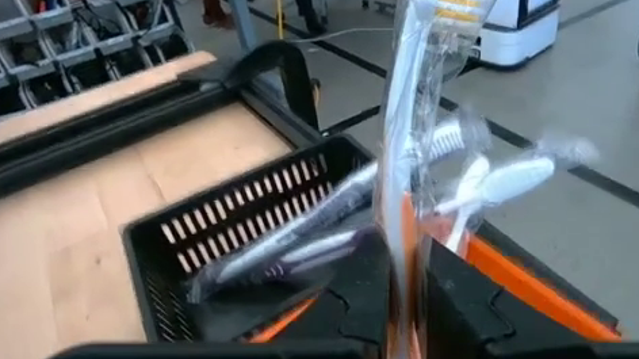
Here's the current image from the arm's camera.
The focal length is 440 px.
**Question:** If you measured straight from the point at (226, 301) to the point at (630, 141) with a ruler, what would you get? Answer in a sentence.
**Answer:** It comes to 1.83 m.

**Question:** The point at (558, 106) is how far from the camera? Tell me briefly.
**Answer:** Maybe 1.85 m.

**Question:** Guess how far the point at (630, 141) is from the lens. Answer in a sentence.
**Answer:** I'd estimate 1.59 m.

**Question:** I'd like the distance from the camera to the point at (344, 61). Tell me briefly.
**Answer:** About 2.53 m from the camera.

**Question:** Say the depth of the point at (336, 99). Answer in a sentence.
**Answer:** It's 2.20 m away.

